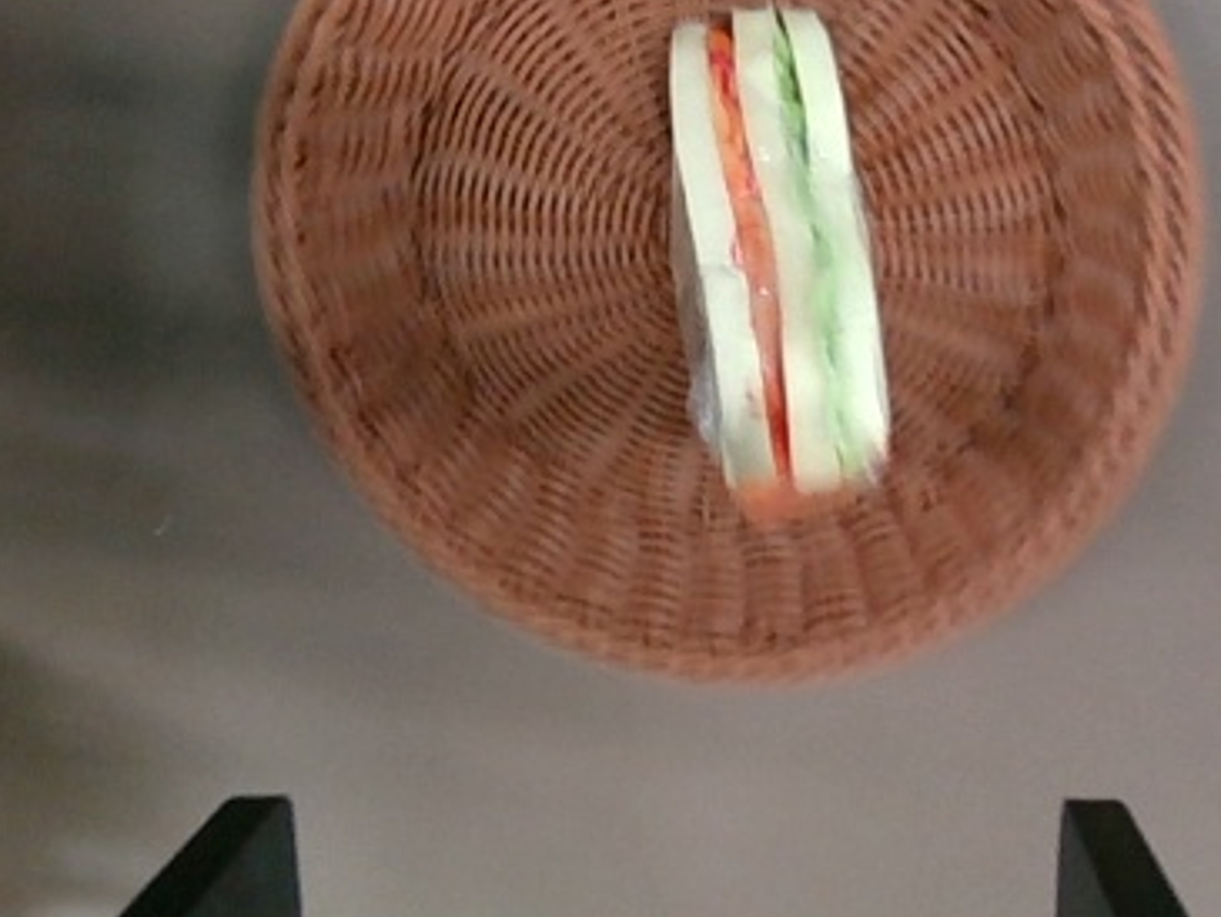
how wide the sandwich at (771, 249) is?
Approx. 5.3 centimetres.
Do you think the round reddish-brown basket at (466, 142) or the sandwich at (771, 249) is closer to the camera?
The sandwich.
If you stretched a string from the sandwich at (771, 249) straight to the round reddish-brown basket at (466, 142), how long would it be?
Approx. 13.6 centimetres.
